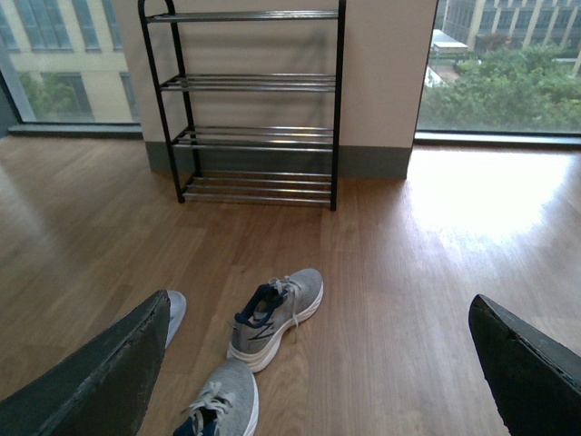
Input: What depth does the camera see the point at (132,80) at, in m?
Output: 1.224 m
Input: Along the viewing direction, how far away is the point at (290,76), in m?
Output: 1.113 m
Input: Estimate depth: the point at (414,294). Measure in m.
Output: 0.817 m
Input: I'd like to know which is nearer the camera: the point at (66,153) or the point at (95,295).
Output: The point at (95,295)
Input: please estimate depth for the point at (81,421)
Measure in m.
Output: 0.063 m
